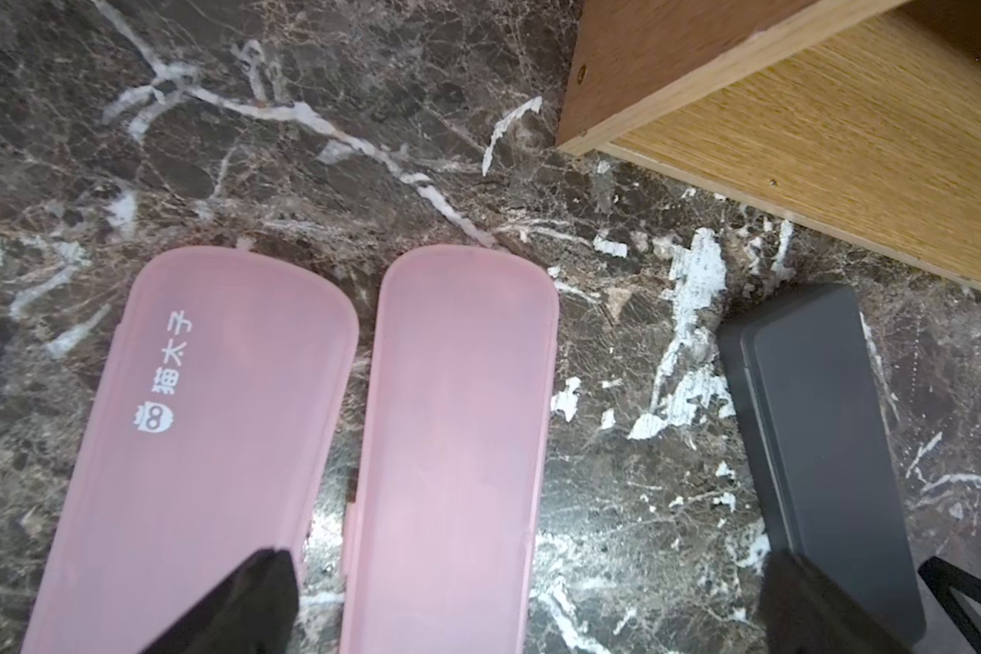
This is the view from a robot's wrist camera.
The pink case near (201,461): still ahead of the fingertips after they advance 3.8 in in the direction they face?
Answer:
no
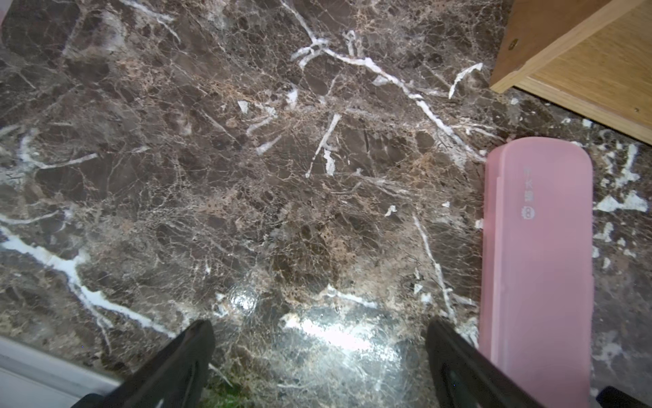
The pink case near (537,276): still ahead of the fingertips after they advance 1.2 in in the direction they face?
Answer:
yes
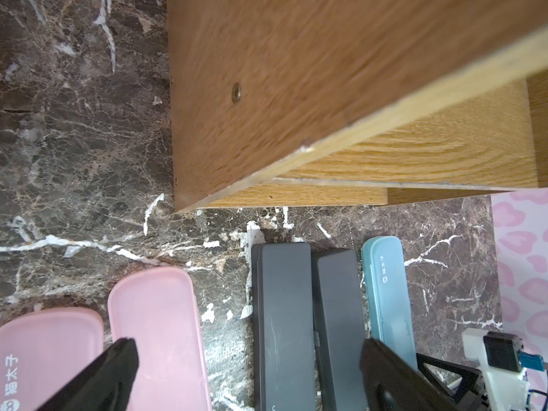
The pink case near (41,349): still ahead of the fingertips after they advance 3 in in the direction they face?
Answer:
no
